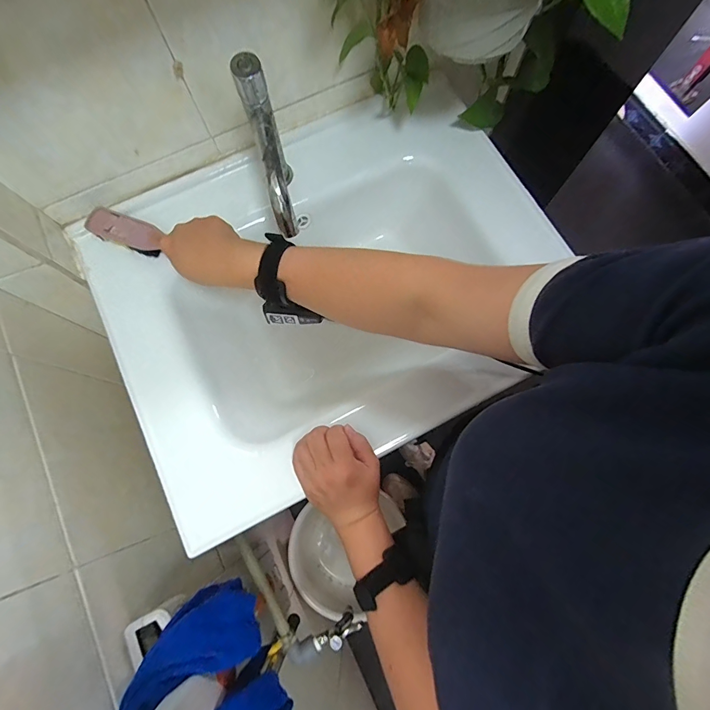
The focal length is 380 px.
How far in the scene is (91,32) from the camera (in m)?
0.37

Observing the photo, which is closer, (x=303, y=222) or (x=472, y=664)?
(x=472, y=664)

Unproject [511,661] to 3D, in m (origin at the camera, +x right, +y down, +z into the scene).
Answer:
(0.083, 0.163, 0.203)

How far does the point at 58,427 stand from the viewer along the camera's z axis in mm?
462

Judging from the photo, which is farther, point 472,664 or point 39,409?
point 39,409

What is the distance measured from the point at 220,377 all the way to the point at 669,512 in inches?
18.77

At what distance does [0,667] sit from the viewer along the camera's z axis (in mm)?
276

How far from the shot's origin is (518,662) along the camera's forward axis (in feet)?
0.66

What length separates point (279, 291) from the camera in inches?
15.42

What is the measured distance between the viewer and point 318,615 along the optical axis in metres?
0.96

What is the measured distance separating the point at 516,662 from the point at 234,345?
0.48m

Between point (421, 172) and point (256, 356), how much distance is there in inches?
14.52

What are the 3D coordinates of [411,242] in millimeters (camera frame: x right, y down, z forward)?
(92, -183, 619)

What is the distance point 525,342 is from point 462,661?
0.20 metres

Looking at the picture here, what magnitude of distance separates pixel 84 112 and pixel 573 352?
1.780 feet

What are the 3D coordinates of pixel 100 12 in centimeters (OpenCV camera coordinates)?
(-23.9, -32.3, 36.0)

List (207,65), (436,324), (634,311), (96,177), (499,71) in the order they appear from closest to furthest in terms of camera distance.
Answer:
(634,311) < (436,324) < (207,65) < (96,177) < (499,71)

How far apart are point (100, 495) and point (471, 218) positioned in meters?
0.61

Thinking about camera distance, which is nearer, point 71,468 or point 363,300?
point 363,300

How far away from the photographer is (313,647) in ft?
2.22

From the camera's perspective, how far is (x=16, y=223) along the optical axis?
44.1 centimetres

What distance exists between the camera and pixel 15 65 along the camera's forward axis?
363 millimetres

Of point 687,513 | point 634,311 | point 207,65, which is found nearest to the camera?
point 687,513
